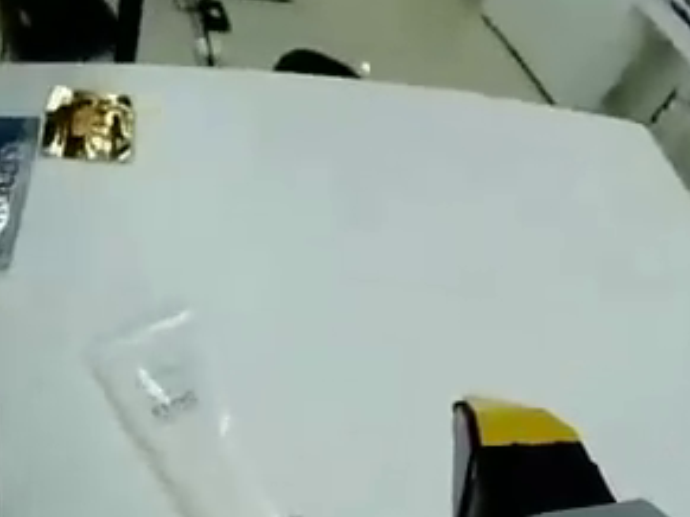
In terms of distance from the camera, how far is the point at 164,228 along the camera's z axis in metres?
0.280

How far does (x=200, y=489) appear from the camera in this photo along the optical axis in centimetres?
21.6

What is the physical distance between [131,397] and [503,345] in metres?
0.247

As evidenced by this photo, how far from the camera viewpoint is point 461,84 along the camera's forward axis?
2.033m

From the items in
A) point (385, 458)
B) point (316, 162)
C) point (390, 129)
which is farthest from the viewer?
point (390, 129)

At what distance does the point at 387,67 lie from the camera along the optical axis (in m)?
1.860

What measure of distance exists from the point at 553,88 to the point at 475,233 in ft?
7.621

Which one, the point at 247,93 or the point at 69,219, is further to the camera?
the point at 247,93

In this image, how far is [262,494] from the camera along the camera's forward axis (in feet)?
0.745

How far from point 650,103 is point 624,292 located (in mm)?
2986

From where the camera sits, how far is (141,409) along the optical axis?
0.223 meters

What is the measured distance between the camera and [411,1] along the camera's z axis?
2.338 meters

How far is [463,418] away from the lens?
11.1 cm

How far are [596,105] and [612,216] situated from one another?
7.706 ft

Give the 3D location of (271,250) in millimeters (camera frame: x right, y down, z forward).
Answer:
(-45, -5, 304)

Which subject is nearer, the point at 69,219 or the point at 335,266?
the point at 69,219

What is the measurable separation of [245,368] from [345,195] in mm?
150

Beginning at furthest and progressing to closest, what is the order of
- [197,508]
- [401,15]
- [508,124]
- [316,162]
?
[401,15] → [508,124] → [316,162] → [197,508]

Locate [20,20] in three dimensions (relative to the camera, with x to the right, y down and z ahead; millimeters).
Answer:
(-958, -716, 1151)

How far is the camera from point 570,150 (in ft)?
1.801

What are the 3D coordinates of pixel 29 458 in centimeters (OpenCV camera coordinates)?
(-13.7, 9.9, 18.5)

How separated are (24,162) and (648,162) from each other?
787 millimetres

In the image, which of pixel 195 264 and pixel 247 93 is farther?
pixel 247 93
